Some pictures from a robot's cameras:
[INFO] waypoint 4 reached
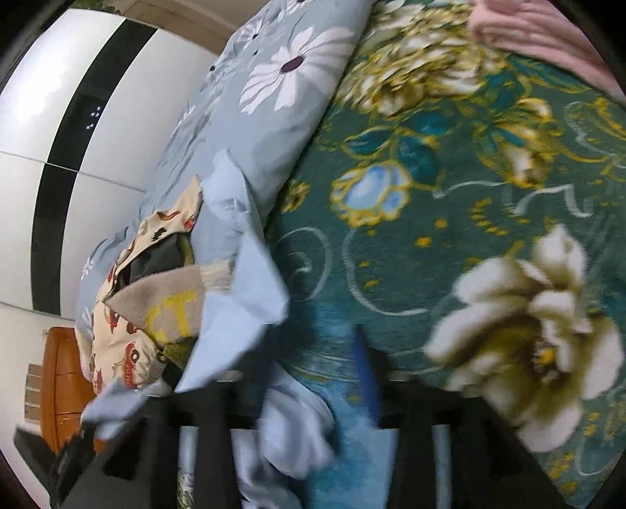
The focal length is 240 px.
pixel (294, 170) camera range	11.3 in
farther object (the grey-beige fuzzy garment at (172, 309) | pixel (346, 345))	the grey-beige fuzzy garment at (172, 309)
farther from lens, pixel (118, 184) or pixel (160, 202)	pixel (118, 184)
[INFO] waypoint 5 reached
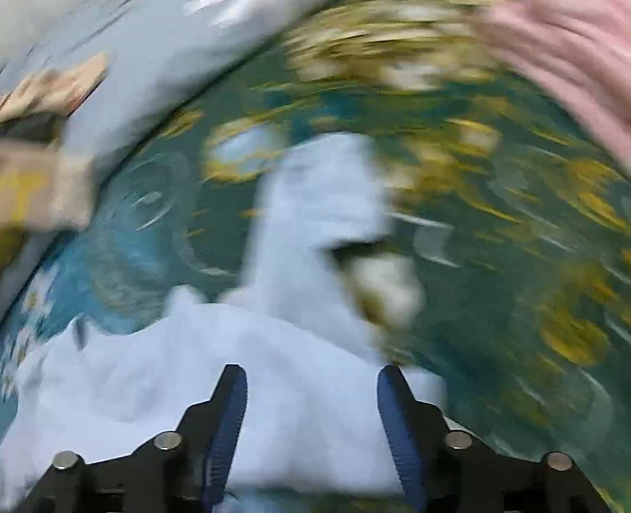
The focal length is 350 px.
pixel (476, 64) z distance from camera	9.9 in
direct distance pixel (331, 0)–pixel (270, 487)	18.9 in
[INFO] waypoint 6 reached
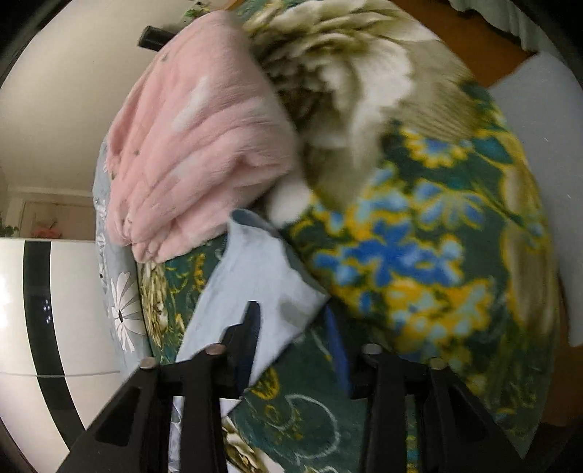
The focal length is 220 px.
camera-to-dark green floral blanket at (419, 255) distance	3.3 in
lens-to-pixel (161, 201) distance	5.2 in
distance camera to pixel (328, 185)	4.4 in
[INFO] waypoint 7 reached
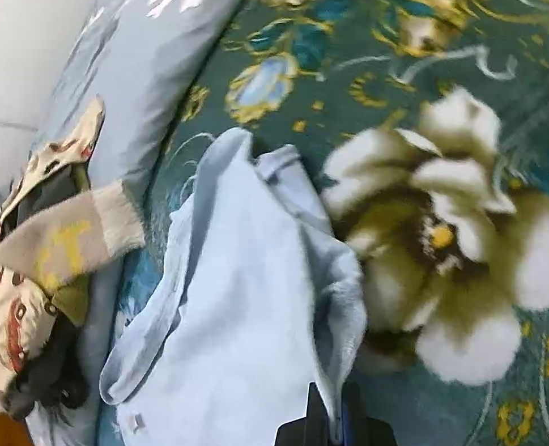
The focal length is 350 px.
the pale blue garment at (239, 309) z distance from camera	9.2 in
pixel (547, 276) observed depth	4.9 in
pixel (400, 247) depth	7.0 in
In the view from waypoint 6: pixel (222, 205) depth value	5.0 in
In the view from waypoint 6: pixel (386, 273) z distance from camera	3.7 in
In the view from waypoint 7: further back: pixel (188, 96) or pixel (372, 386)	pixel (188, 96)
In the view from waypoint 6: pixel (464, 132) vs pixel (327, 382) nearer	pixel (464, 132)
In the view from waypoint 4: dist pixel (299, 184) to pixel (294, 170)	1.0 in
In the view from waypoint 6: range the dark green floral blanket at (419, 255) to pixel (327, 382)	3.4 in
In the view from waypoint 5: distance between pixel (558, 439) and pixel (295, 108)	12.5 in
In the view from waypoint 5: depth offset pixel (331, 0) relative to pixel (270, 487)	5.9 in
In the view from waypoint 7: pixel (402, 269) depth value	6.9 in
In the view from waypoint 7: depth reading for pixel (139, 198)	14.9 in
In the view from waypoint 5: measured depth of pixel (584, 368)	6.2 in
